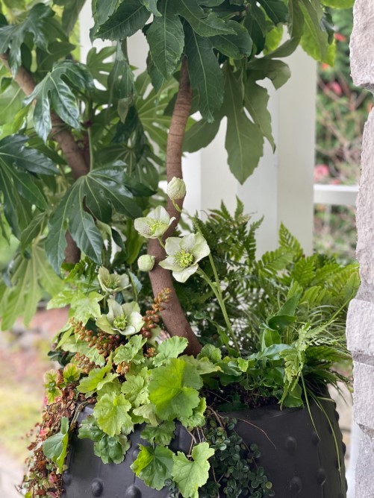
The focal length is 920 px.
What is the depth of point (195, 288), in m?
1.414
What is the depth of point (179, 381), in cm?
120.7
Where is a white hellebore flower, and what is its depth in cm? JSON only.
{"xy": [184, 255], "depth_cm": 127.4}
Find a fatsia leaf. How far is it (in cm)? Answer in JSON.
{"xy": [240, 130], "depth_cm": 146.9}
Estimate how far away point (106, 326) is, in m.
1.307
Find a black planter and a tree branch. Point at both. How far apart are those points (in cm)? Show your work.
Black planter: at (264, 427), depth ≈ 120.4 cm
Tree branch: at (154, 247), depth ≈ 131.5 cm
Difference across the image ≈ 28.0 cm
Depth difference = 131.5 - 120.4 = 11.1 cm
Total distance = √(difference across the image² + depth difference²) = √(28.0² + 11.1²) = 30.1 cm
